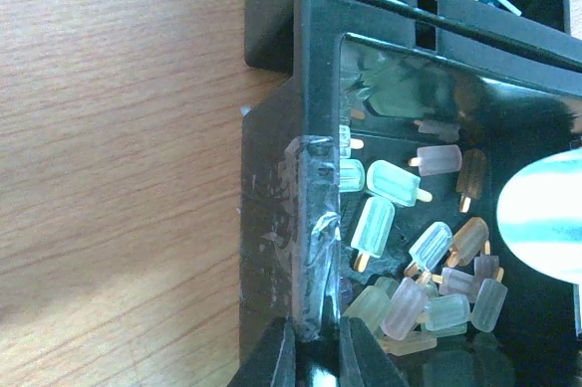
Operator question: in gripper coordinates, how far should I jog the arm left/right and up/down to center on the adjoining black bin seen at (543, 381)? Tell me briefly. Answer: It's 8.8 cm to the right and 5.5 cm down.
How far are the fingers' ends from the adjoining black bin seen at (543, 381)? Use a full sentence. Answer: The adjoining black bin seen at (543, 381) sits 10.9 cm from the gripper's fingertips.
